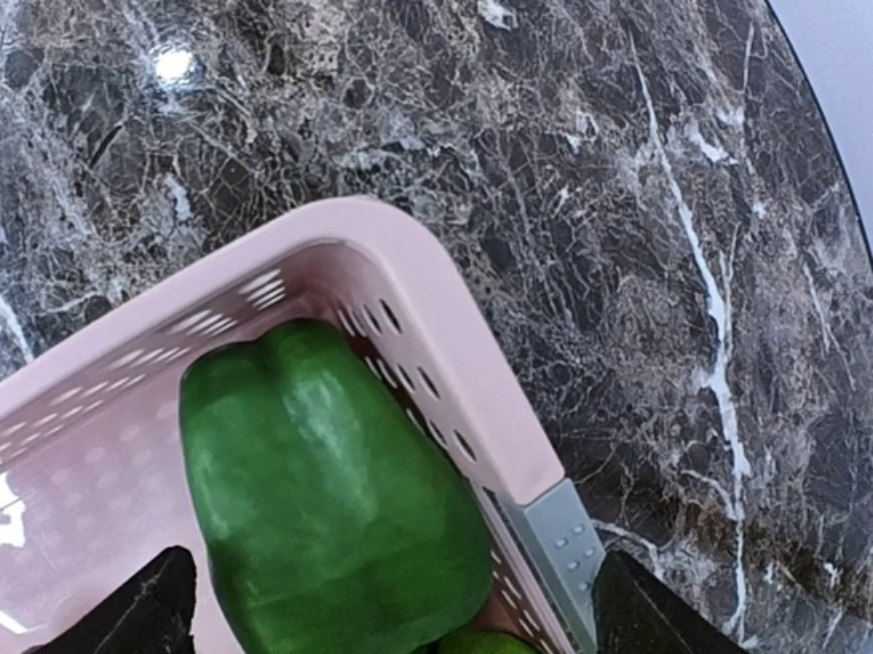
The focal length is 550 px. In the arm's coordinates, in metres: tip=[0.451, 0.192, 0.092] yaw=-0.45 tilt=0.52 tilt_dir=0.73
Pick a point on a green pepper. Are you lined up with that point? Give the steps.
Green pepper: at (347, 536)
Where the gripper would land: (384, 560)
Gap right in the image ~ -0.008 m
Gap up in the image ~ 0.006 m
Image right, in the arm's axes = (cos(yaw), sin(yaw)) = (cos(-0.45), sin(-0.45)) = (0.900, -0.435)
Image up, in the arm's axes = (-sin(yaw), cos(yaw)) = (0.435, 0.900)
Move = gap right * image right + gap up * image up = -0.008 * (0.900, -0.435) + 0.006 * (0.435, 0.900) = (-0.005, 0.009) m
Target = tip + move = (0.451, 0.192) + (-0.005, 0.009) = (0.446, 0.201) m
Length of the move = sqrt((-0.005)**2 + 0.009**2) = 0.010 m
Lined up (within 0.02 m)? 0.010 < 0.02, so yes
